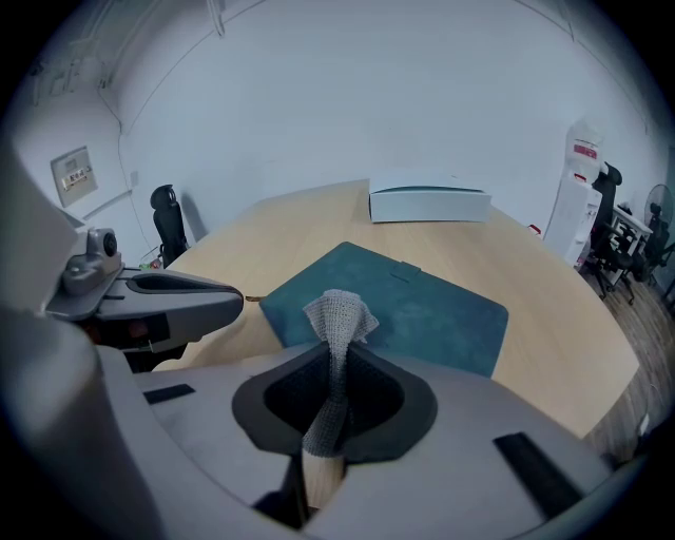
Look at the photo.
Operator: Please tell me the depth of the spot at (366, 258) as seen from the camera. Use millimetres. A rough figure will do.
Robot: Approx. 196 mm
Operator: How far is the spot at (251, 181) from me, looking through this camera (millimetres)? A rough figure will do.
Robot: Approx. 953 mm
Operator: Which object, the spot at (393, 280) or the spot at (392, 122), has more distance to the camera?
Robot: The spot at (392, 122)
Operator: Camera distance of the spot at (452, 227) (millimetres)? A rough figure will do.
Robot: Approx. 260 mm
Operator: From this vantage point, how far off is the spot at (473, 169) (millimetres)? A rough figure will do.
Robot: Approx. 695 mm
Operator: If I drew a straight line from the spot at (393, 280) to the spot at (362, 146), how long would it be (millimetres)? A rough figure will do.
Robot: Approx. 878 mm
